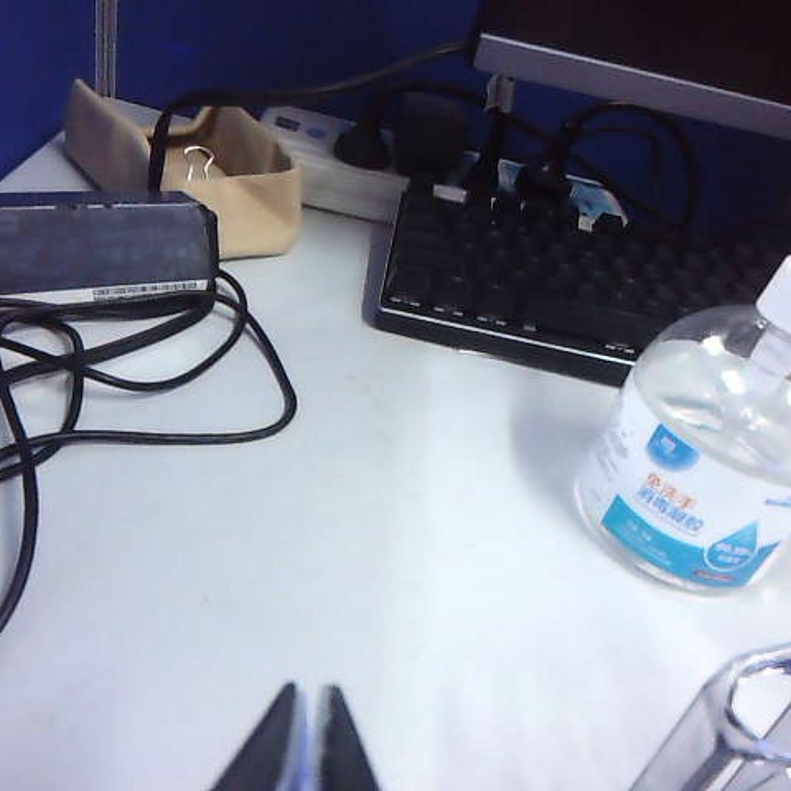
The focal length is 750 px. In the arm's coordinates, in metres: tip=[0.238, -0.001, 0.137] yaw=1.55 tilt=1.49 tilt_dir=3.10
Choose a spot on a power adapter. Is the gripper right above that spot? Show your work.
Power adapter: pixel (76, 248)
Where the gripper would land: below the image
Offset right in the image ≈ -0.118 m
Offset up in the image ≈ 0.258 m
Image right, in the arm's axes = (cos(yaw), sin(yaw)) = (cos(1.55), sin(1.55)) = (0.021, 1.000)
Image up, in the arm's axes = (-sin(yaw), cos(yaw)) = (-1.000, 0.021)
Move = offset right × image right + offset up × image up = -0.118 × (0.021, 1.000) + 0.258 × (-1.000, 0.021) = (-0.260, -0.113) m
New position = tip + move = (0.238, -0.001) + (-0.260, -0.113) = (-0.022, -0.114) m
Length of the move = √((-0.260)² + (-0.113)²) = 0.283 m
Lined up (within 0.02 m)? 0.283 ≥ 0.02, so no
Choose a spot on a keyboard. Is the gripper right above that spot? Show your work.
Keyboard: pixel (552, 272)
Where the gripper would land: below the image
Offset right in the image ≈ 0.118 m
Offset up in the image ≈ 0.333 m
Image right, in the arm's axes = (cos(yaw), sin(yaw)) = (cos(1.55), sin(1.55)) = (0.021, 1.000)
Image up, in the arm's axes = (-sin(yaw), cos(yaw)) = (-1.000, 0.021)
Move = offset right × image right + offset up × image up = 0.118 × (0.021, 1.000) + 0.333 × (-1.000, 0.021) = (-0.331, 0.125) m
New position = tip + move = (0.238, -0.001) + (-0.331, 0.125) = (-0.093, 0.124) m
Length of the move = √((-0.331)² + 0.125²) = 0.354 m
Lined up (within 0.02 m)? 0.354 ≥ 0.02, so no
